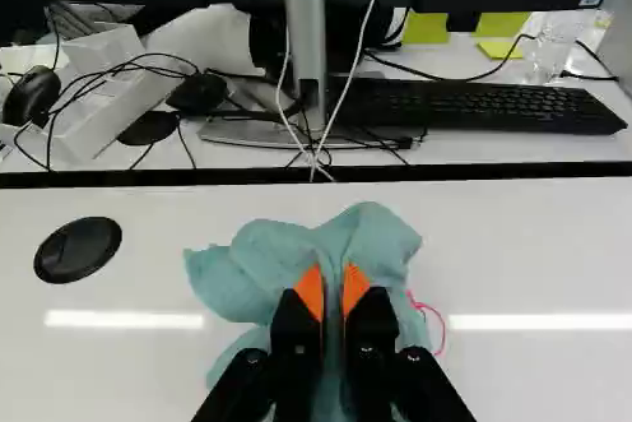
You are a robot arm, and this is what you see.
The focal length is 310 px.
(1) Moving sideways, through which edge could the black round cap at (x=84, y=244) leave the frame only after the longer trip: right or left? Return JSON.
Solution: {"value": "right"}
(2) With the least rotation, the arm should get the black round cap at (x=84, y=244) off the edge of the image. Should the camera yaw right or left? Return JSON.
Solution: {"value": "right"}
